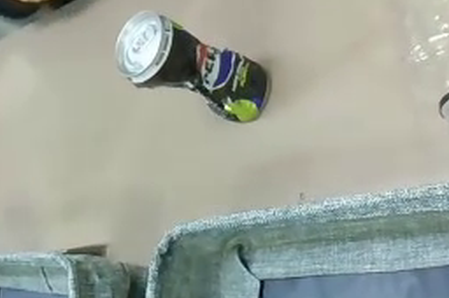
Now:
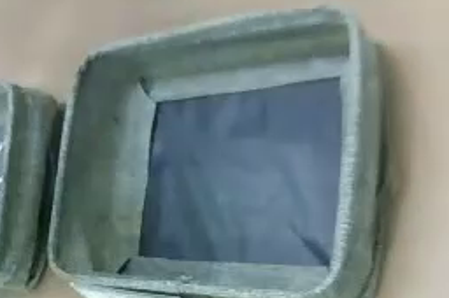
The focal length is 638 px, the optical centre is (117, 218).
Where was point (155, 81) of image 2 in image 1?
[257, 251]
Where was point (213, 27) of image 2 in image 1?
[346, 206]
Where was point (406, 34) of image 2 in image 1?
out of view
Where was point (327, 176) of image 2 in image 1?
out of view
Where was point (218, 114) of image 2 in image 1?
out of view
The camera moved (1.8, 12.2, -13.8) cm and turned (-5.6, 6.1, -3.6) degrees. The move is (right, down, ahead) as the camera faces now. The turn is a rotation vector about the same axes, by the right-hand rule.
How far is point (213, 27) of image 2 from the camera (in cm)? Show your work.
Match in image 1: (346, 206)
Lens distortion: too large to triangulate
Estimated depth ≈ 50.3 cm
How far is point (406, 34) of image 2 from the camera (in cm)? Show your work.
Match in image 1: out of view, so can't triangulate
Estimated depth ≈ 48.3 cm
